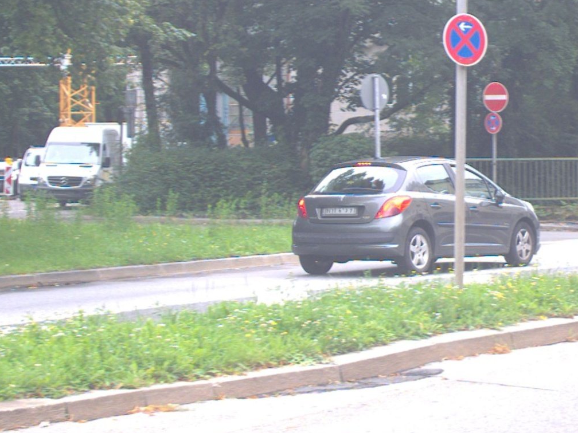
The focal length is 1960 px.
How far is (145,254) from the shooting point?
25772 mm

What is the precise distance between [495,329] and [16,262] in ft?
40.8

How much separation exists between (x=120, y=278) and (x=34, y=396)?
14.0 meters

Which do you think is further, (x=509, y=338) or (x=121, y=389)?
(x=509, y=338)

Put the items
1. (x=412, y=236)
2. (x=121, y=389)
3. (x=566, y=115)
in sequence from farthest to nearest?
(x=566, y=115)
(x=412, y=236)
(x=121, y=389)

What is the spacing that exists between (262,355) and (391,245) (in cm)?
1106

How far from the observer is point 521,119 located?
4616cm

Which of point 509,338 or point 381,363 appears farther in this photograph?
point 509,338

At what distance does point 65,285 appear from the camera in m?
23.8

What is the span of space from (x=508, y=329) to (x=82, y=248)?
1270 cm

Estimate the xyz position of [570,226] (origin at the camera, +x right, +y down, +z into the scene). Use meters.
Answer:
(5.61, 0.20, 38.92)

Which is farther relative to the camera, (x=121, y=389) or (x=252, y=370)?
(x=252, y=370)

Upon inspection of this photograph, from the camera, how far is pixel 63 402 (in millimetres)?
10668

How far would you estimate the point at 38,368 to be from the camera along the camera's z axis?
10874 millimetres

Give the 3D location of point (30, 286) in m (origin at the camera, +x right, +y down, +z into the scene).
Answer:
(-3.05, 0.81, 23.28)

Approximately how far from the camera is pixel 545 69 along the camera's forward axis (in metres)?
43.4

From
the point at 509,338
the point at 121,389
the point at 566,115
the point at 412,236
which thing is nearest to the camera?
the point at 121,389

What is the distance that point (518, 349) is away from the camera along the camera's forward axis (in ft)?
46.5

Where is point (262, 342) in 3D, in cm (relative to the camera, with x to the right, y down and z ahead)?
(-16, 79, 1242)

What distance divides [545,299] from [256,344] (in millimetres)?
3705

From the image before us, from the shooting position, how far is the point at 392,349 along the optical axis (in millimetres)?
13363

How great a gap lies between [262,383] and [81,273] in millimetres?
12777

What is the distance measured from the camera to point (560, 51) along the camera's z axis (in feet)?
151
